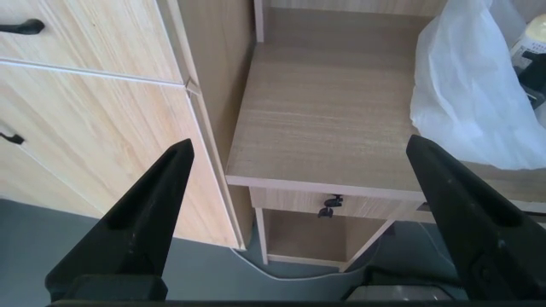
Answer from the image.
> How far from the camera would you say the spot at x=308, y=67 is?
54.7 cm
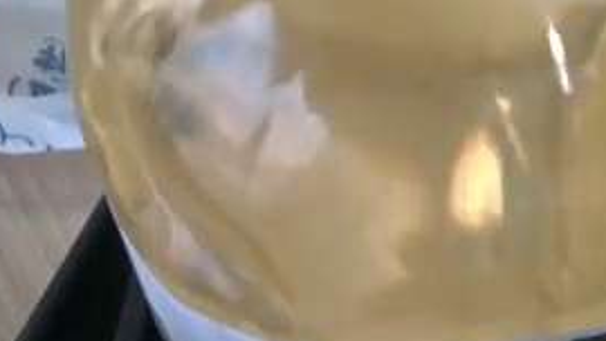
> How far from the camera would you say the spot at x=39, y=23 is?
42.1 cm
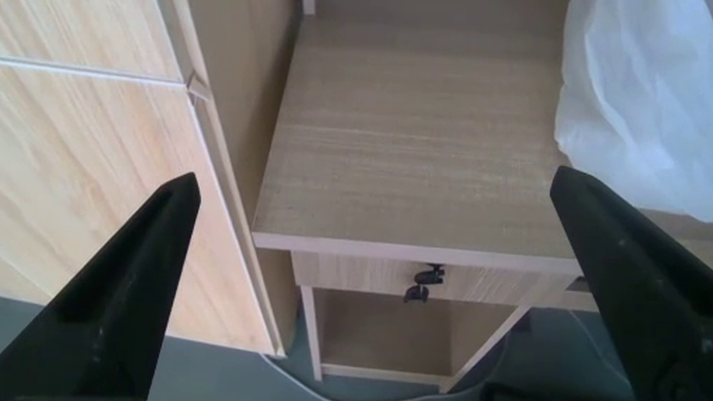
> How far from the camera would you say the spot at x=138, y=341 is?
9.2 cm
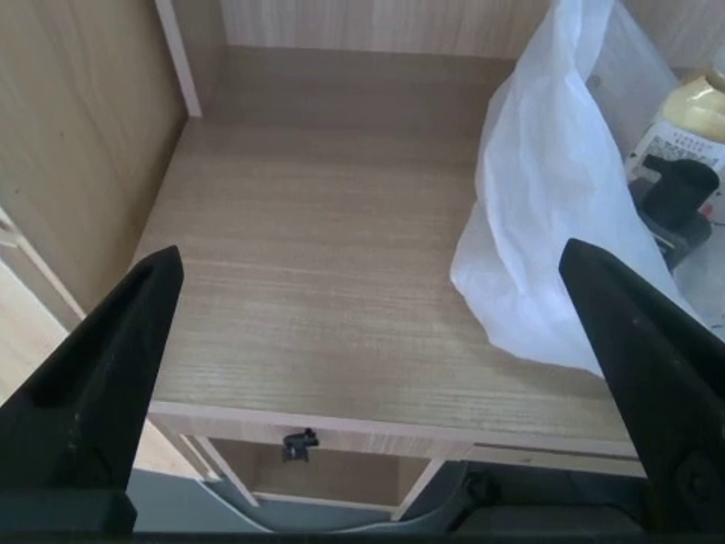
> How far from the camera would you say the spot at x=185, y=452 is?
77.0 cm
